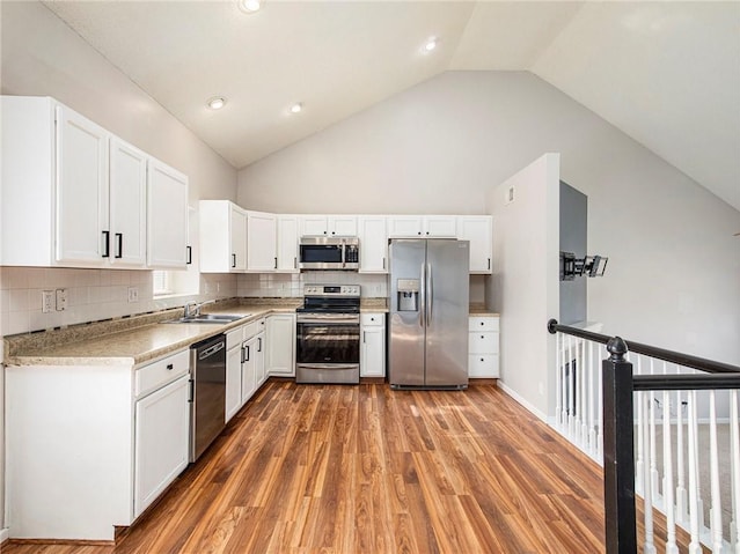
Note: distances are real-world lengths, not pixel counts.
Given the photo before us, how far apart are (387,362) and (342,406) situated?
1041 mm

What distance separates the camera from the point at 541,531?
184cm

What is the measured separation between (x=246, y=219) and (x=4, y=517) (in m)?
3.31

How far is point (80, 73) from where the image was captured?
87.2 inches

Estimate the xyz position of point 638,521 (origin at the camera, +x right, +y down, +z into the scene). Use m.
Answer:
(1.46, 1.33, 1.91)

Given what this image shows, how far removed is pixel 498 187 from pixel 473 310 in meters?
1.66

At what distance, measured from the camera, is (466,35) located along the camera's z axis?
425cm

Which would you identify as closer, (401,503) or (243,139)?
(401,503)

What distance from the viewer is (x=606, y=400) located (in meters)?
1.34

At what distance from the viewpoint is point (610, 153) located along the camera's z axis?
195 inches

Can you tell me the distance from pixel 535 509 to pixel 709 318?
4.78m

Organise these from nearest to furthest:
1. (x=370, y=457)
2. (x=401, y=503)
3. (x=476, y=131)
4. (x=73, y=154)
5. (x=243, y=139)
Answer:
1. (x=73, y=154)
2. (x=401, y=503)
3. (x=370, y=457)
4. (x=243, y=139)
5. (x=476, y=131)

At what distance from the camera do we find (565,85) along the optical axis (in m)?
4.82

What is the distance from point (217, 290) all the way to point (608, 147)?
5658mm

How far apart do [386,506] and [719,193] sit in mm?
5977

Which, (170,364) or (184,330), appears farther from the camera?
(184,330)

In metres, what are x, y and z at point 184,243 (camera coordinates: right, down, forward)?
(-1.50, -0.27, 2.85)

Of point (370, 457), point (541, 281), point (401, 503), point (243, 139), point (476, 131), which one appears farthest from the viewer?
point (476, 131)

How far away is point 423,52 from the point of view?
163 inches

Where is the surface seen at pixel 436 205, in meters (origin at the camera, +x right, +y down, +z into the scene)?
(0.95, -1.03, 5.05)

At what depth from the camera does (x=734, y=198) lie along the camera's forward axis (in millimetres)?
4693

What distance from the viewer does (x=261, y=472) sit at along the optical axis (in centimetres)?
237

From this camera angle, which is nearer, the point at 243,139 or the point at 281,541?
the point at 281,541
